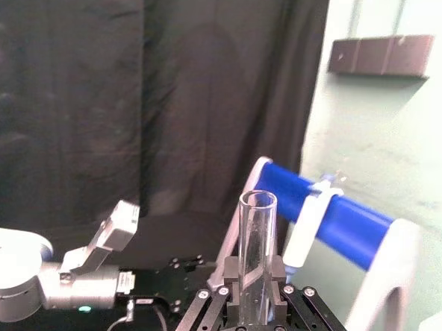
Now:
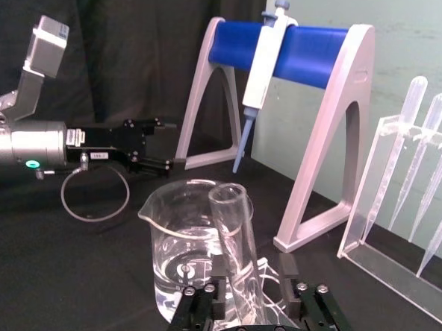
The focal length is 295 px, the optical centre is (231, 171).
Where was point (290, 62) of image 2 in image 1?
[334, 230]
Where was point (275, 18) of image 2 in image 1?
[320, 192]
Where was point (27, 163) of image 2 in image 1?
[81, 308]
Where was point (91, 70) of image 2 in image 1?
[143, 172]
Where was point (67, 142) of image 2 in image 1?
[118, 289]
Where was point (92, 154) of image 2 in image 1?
[138, 300]
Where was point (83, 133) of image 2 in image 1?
[133, 276]
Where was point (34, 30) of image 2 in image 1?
[112, 218]
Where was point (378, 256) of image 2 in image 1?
out of view
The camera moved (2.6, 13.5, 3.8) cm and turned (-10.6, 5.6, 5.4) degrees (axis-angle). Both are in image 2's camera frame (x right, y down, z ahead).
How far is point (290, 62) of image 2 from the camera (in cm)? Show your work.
Same point in image 1: (334, 230)
Lens distortion: small
Without the rotation = (334, 230) rotated by (10.6, -5.6, -5.4) degrees = (304, 166)
Shift in y = 166 - 62 = 104 px
Pixels from centre = 166 - 171 = -5 px
Depth = (focal length × move down - pixels from centre × move ahead) / shift = (295 × 13.5 - (-5) × 3.8) / 104 = (3982.5 - (-19)) / 104 = 4001.5 / 104 = 38.5 cm
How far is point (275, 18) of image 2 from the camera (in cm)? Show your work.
Same point in image 1: (320, 192)
Lens distortion: small
Without the rotation = (320, 192) rotated by (10.6, -5.6, -5.4) degrees = (289, 130)
Shift in y = 130 - 18 = 112 px
Pixels from centre = 130 - 171 = -41 px
Depth = (focal length × move down - pixels from centre × move ahead) / shift = (295 × 13.5 - (-41) × 3.8) / 112 = (3982.5 - (-155.8)) / 112 = 4138.3 / 112 = 36.9 cm
